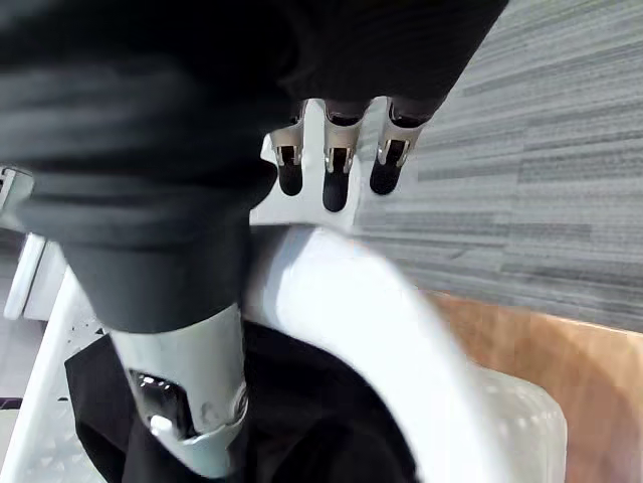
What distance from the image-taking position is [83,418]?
15.9cm

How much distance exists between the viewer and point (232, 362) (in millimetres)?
62

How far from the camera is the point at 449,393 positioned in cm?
6.1

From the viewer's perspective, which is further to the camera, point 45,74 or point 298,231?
point 298,231

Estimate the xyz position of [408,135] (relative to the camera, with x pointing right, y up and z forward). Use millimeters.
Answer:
(42, 52, 134)

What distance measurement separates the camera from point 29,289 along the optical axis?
373mm

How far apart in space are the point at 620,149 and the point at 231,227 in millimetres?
668

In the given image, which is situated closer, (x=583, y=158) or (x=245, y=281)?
(x=245, y=281)

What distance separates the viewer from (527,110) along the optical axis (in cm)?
58.5

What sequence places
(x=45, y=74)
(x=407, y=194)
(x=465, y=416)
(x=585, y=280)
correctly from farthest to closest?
(x=407, y=194)
(x=585, y=280)
(x=465, y=416)
(x=45, y=74)

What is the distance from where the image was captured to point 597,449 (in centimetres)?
12.0

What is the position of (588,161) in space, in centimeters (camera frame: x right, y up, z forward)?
(45.3, 15.0, 49.5)

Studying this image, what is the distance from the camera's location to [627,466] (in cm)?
11.2

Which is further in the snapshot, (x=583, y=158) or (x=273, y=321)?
(x=583, y=158)

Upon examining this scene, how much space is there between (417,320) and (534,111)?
71.0 cm

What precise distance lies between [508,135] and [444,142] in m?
0.13

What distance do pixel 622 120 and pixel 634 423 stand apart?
58.9 centimetres

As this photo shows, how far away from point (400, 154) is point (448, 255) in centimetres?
53.4

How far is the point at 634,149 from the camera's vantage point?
17.93 inches

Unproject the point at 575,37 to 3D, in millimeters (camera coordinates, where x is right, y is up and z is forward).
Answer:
(491, 403, 555)

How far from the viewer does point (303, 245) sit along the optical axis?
64 millimetres

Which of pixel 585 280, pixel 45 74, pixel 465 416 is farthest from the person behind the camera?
pixel 585 280
